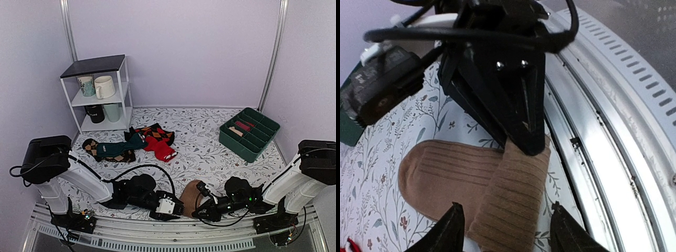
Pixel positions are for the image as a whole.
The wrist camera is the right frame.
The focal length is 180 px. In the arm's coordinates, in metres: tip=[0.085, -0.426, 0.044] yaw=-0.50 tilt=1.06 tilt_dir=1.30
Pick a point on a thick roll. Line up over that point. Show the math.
Thick roll: pixel (513, 199)
Where the gripper would land: (511, 215)
Gap right in the image: about 0.001 m
Gap up in the image: about 0.010 m
Image right, in the arm's axes = (cos(yaw), sin(yaw)) = (cos(-0.50), sin(-0.50)) = (0.878, -0.479)
Image up, in the arm's axes = (-sin(yaw), cos(yaw)) = (0.479, 0.878)
Move = gap right * image right + gap up * image up = 0.001 * (0.878, -0.479) + 0.010 * (0.479, 0.878) = (0.006, 0.008) m
Goal = tip + move = (0.085, -0.426) + (0.006, 0.008) = (0.091, -0.418) m
Length of the move = sqrt(0.006^2 + 0.008^2) = 0.010 m
Lined up before the move (within 0.02 m)? 0.010 < 0.02, so yes
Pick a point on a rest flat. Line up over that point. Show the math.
Rest flat: pixel (445, 174)
Where the gripper would land: (511, 215)
Gap right in the image: about -0.077 m
Gap up in the image: about 0.040 m
Image right, in the arm's axes = (cos(yaw), sin(yaw)) = (cos(-0.50), sin(-0.50)) = (0.878, -0.479)
Image up, in the arm's axes = (-sin(yaw), cos(yaw)) = (0.479, 0.878)
Move = gap right * image right + gap up * image up = -0.077 * (0.878, -0.479) + 0.040 * (0.479, 0.878) = (-0.048, 0.072) m
Goal = tip + move = (0.085, -0.426) + (-0.048, 0.072) = (0.037, -0.354) m
Length of the move = sqrt((-0.048)^2 + 0.072^2) = 0.087 m
Lined up before the move (within 0.02 m)? 0.087 >= 0.02, so no
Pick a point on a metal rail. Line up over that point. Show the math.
Metal rail: pixel (613, 158)
Where the gripper would land: (511, 215)
Gap right in the image: about 0.073 m
Gap up in the image: about 0.035 m
Image right, in the arm's axes = (cos(yaw), sin(yaw)) = (cos(-0.50), sin(-0.50)) = (0.878, -0.479)
Image up, in the arm's axes = (-sin(yaw), cos(yaw)) = (0.479, 0.878)
Move = gap right * image right + gap up * image up = 0.073 * (0.878, -0.479) + 0.035 * (0.479, 0.878) = (0.081, -0.004) m
Goal = tip + move = (0.085, -0.426) + (0.081, -0.004) = (0.166, -0.430) m
Length of the move = sqrt(0.081^2 + (-0.004)^2) = 0.081 m
Lined up before the move (within 0.02 m)? 0.081 >= 0.02, so no
